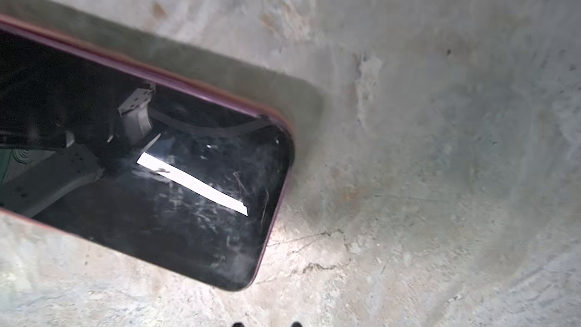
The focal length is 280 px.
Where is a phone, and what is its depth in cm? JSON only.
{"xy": [98, 146], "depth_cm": 10.4}
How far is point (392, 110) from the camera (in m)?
0.105
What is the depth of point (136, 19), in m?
0.101
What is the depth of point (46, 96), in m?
0.100
